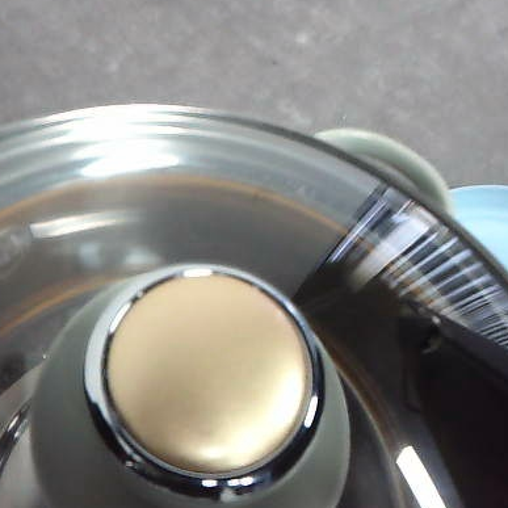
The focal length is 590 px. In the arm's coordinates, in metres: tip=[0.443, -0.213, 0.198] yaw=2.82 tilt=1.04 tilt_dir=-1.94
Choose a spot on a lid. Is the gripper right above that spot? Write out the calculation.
Lid: at (24, 219)
Going straight down, the gripper lands at: (198, 322)
Error right in the picture ≈ -0.056 m
Error up in the picture ≈ 0.065 m
Picture right, in the arm's axes = (cos(yaw), sin(yaw)) = (cos(2.82), sin(2.82)) = (-0.949, 0.316)
Picture up, in the arm's axes = (-sin(yaw), cos(yaw)) = (-0.316, -0.949)
Move = error right * picture right + error up * picture up = -0.056 * (-0.949, 0.316) + 0.065 * (-0.316, -0.949) = (0.033, -0.079) m
Goal = tip + move = (0.443, -0.213) + (0.033, -0.079) = (0.476, -0.292) m
Distance to move = sqrt(0.033^2 + (-0.079)^2) = 0.086 m
Lined up (within 0.02 m)? 0.086 >= 0.02, so no
